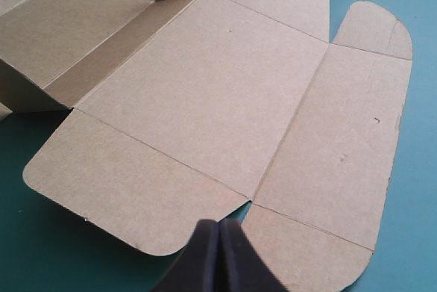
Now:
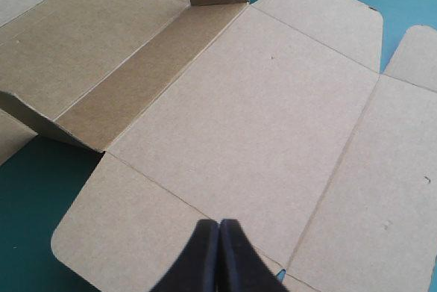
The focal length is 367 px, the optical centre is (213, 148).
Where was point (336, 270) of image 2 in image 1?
[299, 196]
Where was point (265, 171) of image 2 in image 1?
[229, 122]
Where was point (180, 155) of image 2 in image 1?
[146, 110]
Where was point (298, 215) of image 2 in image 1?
[261, 155]
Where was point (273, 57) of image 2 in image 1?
[230, 32]
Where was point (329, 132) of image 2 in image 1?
[286, 89]
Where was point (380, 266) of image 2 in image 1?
[339, 190]
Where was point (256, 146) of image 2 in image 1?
[219, 102]
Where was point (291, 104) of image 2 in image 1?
[249, 68]
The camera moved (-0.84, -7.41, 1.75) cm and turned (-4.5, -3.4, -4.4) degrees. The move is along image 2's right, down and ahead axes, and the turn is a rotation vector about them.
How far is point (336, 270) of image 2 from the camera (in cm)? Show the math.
In image 1: (299, 196)
Lens distortion: small
With the camera's turn undone = (299, 196) rotated by (4.5, 3.4, 4.4) degrees = (319, 175)
Shift in y = 175 - 270 = -95 px
Pixels from centre = 175 - 148 = 27 px
Depth = (focal length * move down - pixels from centre * move ahead) / shift = (367 * (-7.41) - 27 * 1.75) / (-95) = (-2719.47 - 47.25) / (-95) = -2766.72 / (-95) = 29.1 cm
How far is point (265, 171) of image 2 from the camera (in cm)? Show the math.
In image 1: (229, 122)
Lens distortion: small
With the camera's turn undone = (229, 122) rotated by (4.5, 3.4, 4.4) degrees = (254, 95)
Shift in y = 95 - 171 = -76 px
Pixels from centre = 95 - 148 = -53 px
Depth = (focal length * move down - pixels from centre * move ahead) / shift = (367 * (-7.41) - (-53) * 1.75) / (-76) = (-2719.47 - (-92.75)) / (-76) = -2626.72 / (-76) = 34.6 cm
